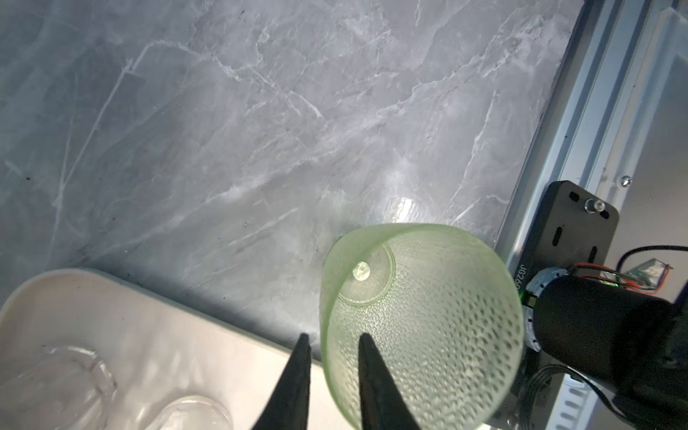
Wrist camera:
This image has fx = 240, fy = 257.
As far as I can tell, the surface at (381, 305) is 17.4 centimeters from the camera.
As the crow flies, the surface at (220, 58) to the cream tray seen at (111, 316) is 17.4 centimeters.
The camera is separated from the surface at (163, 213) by 16.1 centimeters.
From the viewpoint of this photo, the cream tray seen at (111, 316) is 15.4 centimeters away.
